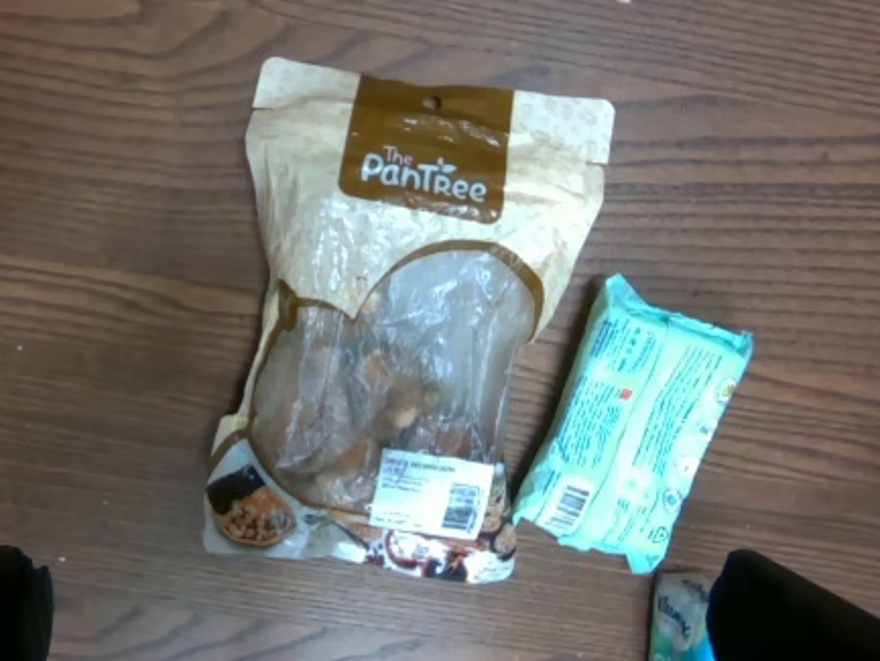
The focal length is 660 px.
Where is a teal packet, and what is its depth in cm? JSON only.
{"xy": [661, 363], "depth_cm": 29.2}
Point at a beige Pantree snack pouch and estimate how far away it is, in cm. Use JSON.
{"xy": [429, 186], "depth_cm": 28.0}
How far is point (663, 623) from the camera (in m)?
0.321
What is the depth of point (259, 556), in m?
0.327
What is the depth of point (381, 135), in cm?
28.3
